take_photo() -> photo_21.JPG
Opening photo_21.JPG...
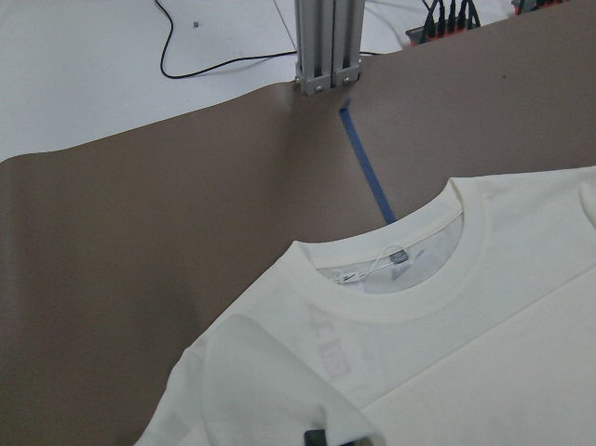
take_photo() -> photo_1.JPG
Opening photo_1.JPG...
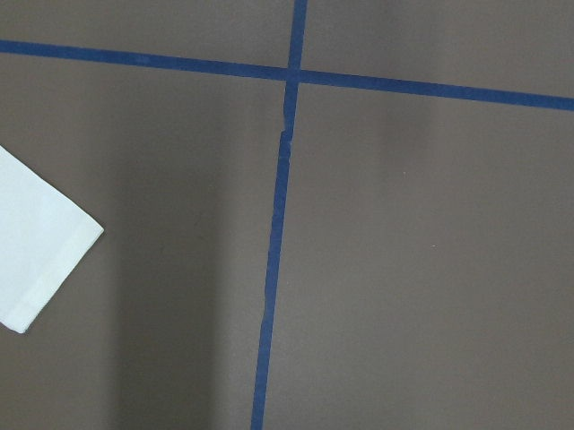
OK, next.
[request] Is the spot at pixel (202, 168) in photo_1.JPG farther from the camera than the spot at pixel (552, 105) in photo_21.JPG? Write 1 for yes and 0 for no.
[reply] 0
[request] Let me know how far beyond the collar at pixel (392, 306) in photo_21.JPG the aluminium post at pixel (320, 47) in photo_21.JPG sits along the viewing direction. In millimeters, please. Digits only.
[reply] 57
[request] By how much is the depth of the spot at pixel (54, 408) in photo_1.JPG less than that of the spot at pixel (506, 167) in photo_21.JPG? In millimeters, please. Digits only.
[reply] 81
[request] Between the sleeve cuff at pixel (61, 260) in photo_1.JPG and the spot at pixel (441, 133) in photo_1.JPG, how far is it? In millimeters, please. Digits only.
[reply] 326
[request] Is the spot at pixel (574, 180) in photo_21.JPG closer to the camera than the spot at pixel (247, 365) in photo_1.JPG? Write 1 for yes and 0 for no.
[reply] 0
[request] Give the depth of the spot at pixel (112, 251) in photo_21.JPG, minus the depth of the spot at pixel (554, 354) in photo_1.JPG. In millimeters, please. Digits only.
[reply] 76
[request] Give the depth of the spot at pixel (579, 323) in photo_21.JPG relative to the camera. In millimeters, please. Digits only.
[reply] 362
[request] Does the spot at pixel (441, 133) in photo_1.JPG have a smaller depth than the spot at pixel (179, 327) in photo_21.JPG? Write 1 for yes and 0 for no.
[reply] 1
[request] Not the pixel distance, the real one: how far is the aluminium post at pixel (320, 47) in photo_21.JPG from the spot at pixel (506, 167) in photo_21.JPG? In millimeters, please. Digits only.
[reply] 222
